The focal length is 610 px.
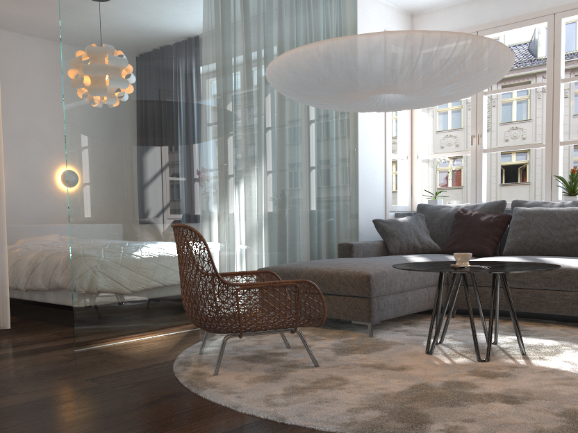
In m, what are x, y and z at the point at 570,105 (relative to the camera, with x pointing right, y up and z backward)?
(25.83, 10.08, -57.89)

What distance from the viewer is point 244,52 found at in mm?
4573

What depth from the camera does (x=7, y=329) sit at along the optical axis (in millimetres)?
4257

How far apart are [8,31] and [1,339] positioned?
401 centimetres

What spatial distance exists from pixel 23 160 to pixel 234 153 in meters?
3.30

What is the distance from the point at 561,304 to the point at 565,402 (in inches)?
69.3

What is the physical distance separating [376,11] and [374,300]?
3.25 m

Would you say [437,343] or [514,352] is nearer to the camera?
[514,352]

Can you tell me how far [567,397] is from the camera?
2.35 m

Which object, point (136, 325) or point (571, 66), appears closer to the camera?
point (136, 325)

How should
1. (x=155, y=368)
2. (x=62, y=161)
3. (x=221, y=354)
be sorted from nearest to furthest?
(x=221, y=354) < (x=155, y=368) < (x=62, y=161)

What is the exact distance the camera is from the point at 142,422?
2.15m

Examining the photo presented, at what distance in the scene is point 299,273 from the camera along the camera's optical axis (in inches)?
160

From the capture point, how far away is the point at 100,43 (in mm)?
3678

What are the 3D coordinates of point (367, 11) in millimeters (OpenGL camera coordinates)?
(715, 1853, -5798)

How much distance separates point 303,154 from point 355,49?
1903mm

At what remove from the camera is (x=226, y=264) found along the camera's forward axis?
4377 millimetres

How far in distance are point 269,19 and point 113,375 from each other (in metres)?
3.03

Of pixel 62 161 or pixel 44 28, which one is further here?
pixel 62 161

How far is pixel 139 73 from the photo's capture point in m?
3.87

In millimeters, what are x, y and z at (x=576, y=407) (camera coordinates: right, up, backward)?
(1068, -708, -2230)

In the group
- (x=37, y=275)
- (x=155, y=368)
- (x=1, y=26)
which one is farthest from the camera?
(x=1, y=26)

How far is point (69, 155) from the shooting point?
3.49 metres
